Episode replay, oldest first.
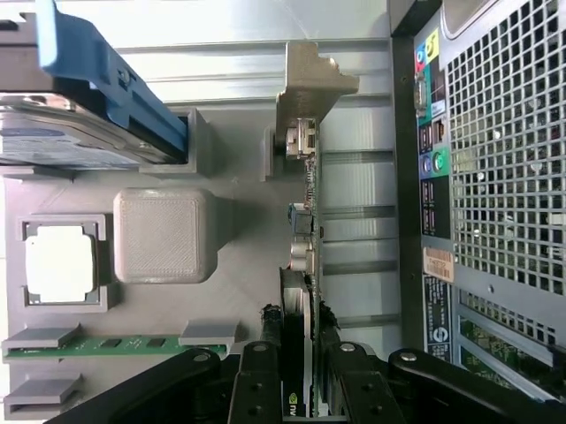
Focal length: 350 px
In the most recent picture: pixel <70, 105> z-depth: 9.8 cm
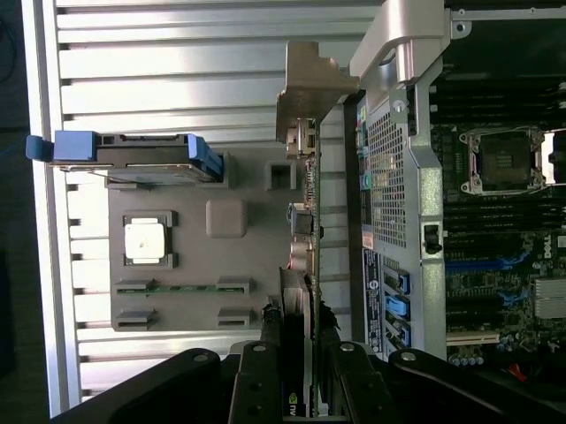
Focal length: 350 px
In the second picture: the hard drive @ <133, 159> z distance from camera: 24.3 cm
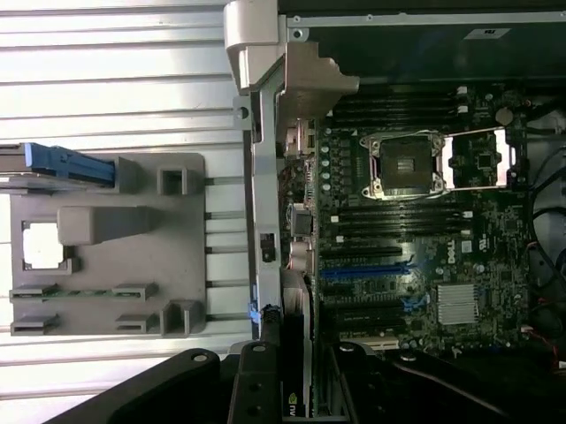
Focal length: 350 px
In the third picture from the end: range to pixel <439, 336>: 23.5 cm
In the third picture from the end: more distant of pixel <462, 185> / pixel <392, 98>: pixel <392, 98>
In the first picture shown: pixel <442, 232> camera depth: 20.5 cm
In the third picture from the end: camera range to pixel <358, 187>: 24.8 cm
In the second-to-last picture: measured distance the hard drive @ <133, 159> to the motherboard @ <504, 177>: 38.2 cm
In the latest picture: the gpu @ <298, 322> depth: 13.5 cm
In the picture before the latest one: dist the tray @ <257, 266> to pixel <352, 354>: 30.0 cm
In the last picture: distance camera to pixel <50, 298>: 36.9 cm
